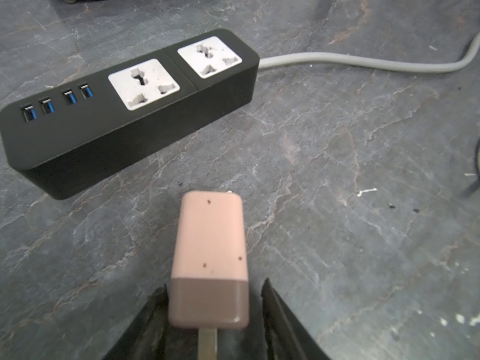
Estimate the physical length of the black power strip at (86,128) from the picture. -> It's 151 mm long.
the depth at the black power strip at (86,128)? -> It's 107 mm away.
